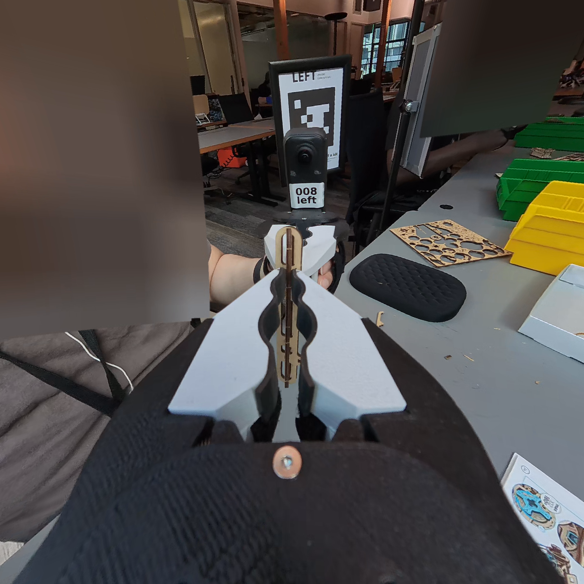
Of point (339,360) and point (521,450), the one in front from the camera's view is point (339,360).
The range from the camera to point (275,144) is three hundred ten centimetres.
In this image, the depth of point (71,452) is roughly twenty-three centimetres.
